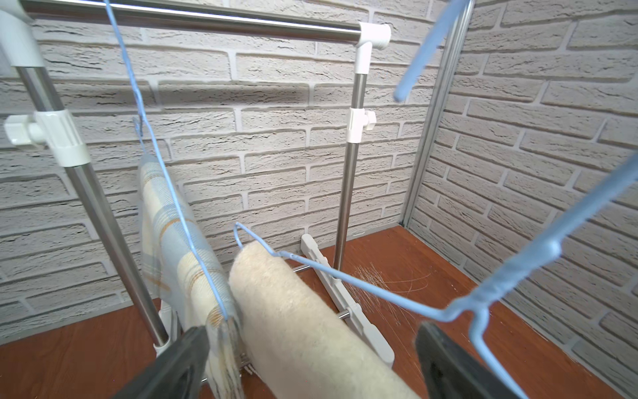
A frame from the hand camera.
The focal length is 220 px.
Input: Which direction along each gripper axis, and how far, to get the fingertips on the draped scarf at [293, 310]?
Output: left: 18 mm, then down: 76 mm, then forward: 73 mm
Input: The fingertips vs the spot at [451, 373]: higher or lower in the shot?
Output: higher
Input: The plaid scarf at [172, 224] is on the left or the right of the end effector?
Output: left
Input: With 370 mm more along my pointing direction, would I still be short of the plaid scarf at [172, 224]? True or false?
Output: false
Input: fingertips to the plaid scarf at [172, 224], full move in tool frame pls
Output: left: 177 mm, then down: 59 mm, then forward: 179 mm
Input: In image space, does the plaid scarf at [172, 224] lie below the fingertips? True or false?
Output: false
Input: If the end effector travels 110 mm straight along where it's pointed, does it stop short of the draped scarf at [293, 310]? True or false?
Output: false
